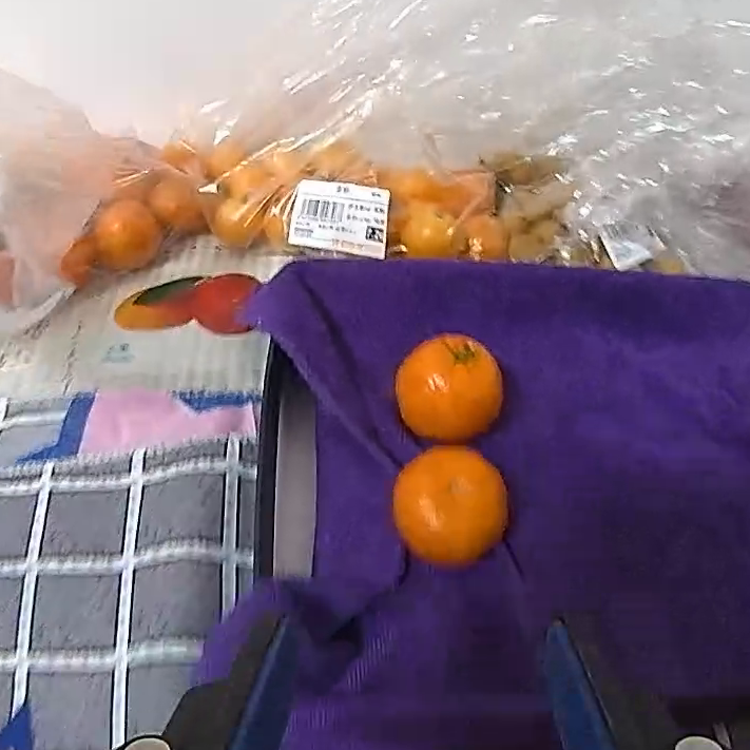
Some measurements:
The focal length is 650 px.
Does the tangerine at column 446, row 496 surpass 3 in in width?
no
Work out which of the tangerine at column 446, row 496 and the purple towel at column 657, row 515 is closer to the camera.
It looks like the tangerine is nearer.
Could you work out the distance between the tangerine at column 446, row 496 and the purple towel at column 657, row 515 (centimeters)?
I get 9.7 cm.
